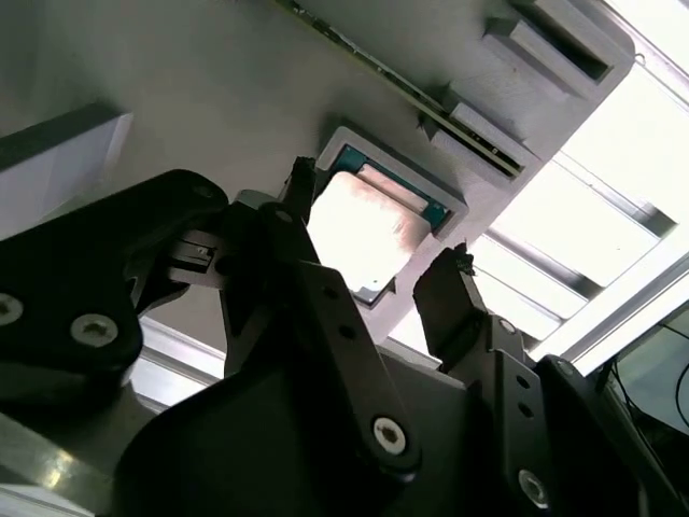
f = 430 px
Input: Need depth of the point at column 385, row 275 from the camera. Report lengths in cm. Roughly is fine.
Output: 18 cm
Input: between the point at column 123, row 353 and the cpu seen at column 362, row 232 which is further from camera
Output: The cpu seen at column 362, row 232
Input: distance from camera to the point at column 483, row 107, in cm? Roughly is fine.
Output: 15 cm
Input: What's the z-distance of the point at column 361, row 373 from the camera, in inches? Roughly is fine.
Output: 3 in
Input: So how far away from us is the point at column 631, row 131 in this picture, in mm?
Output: 162 mm
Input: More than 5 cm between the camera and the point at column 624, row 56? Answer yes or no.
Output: Yes
